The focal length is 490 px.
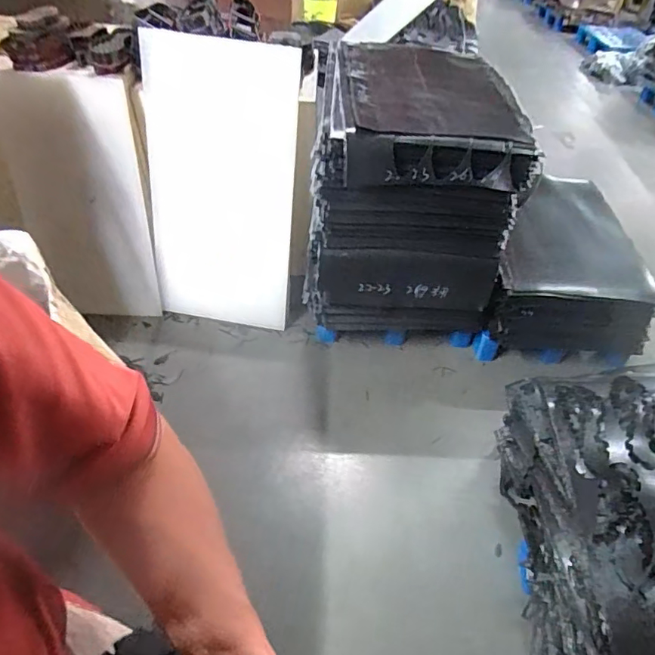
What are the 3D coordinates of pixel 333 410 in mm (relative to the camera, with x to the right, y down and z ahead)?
(26, 282, 1606)

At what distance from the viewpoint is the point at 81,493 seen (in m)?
0.339

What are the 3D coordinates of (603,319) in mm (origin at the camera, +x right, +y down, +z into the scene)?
(925, -21, 1582)

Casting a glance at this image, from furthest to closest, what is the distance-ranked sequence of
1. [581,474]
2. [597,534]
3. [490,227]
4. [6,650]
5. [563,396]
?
[490,227]
[563,396]
[581,474]
[597,534]
[6,650]

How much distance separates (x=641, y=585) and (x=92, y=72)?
2017mm

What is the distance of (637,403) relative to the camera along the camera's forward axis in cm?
112.4

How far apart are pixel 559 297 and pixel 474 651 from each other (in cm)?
109.1

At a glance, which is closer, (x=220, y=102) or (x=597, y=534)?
(x=597, y=534)

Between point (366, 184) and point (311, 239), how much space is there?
24.6cm

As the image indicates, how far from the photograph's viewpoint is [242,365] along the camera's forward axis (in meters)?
1.754

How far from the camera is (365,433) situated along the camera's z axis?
1.555m

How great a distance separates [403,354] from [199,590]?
1517 mm

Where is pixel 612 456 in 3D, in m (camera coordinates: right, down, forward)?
(0.653, 0.297, 1.051)

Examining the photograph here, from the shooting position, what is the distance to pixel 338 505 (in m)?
1.410

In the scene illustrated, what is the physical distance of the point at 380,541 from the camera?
133.7 cm

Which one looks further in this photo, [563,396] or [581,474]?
[563,396]

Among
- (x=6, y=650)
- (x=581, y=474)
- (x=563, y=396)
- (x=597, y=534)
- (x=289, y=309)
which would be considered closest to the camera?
(x=6, y=650)

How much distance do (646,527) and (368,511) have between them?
28.32 inches

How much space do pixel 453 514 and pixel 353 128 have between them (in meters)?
1.113

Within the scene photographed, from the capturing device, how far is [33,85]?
168.6 centimetres

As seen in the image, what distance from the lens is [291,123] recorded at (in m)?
1.769

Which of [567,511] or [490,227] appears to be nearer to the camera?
[567,511]

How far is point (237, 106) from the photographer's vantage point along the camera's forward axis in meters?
1.741
